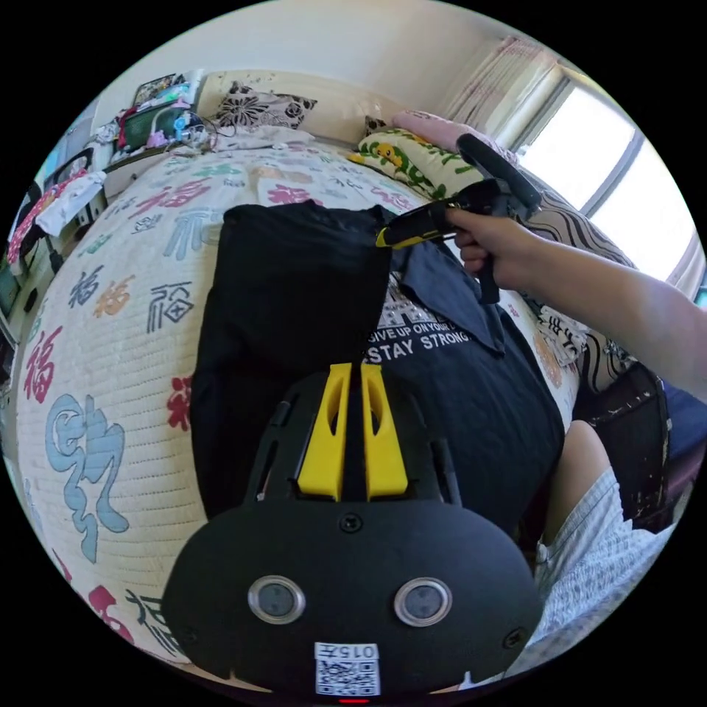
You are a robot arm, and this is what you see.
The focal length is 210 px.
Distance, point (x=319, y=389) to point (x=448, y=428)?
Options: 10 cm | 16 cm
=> 16 cm
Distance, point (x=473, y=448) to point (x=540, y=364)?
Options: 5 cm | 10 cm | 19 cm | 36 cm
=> 36 cm
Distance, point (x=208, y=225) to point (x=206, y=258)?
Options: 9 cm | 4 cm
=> 9 cm
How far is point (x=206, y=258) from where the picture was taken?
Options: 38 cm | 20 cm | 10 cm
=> 20 cm
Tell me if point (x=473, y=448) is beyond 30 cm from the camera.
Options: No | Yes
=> No
